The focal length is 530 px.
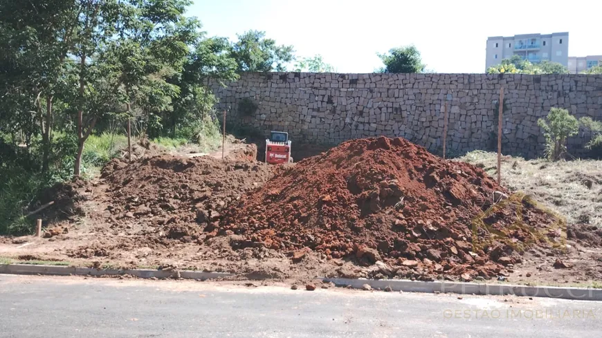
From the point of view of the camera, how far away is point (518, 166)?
16797mm

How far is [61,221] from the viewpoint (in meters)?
11.9

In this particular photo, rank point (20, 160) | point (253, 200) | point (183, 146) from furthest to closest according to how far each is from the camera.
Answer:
point (183, 146), point (20, 160), point (253, 200)

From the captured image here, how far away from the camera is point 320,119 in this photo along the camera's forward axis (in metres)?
26.4

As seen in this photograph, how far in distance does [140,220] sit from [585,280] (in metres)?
8.73

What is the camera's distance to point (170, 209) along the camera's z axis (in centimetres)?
1198

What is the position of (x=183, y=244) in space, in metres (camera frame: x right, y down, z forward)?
(-2.32, 1.49, 10.35)

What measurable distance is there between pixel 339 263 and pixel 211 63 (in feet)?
54.3

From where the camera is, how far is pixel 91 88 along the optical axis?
12859 mm

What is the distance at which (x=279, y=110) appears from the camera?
26.7 m

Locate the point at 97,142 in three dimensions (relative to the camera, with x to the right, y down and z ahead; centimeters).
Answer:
(-640, -83, 1652)

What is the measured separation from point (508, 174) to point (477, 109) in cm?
1036

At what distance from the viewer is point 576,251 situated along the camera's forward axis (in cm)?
953

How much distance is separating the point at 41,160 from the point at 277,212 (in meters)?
7.37

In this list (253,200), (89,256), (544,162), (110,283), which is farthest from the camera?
(544,162)

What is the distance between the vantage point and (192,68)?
23109 millimetres

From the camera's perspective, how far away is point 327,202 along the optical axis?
1029 cm

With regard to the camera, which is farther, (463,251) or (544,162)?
(544,162)

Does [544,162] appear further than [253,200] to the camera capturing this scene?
Yes

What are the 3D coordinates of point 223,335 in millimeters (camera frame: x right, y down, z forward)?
(-822, 1777, 5602)

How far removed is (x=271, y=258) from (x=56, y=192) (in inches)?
250

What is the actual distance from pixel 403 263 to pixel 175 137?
1500 cm
